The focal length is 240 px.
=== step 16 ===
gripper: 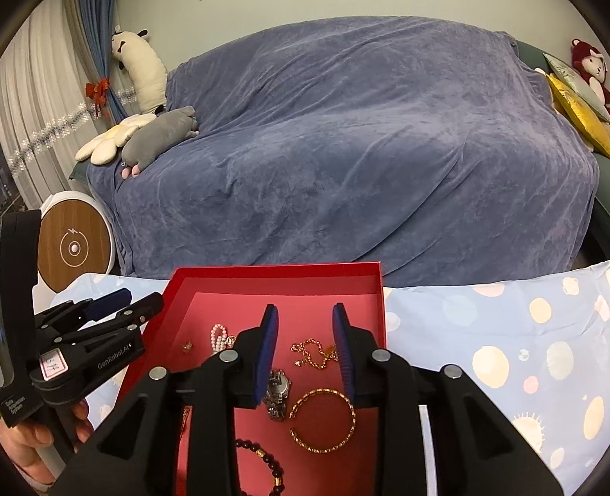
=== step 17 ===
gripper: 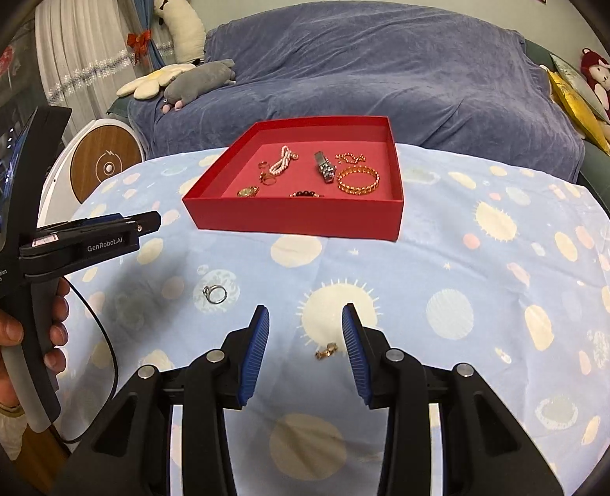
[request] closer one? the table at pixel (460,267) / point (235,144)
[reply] the table at pixel (460,267)
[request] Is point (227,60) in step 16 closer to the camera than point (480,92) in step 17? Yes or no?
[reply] no
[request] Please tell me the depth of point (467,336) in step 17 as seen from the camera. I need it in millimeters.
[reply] around 152 mm
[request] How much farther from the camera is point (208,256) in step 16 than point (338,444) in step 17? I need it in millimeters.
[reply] 772 mm
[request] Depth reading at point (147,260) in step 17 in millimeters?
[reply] around 261 mm
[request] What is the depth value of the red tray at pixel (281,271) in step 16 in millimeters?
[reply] around 241 mm
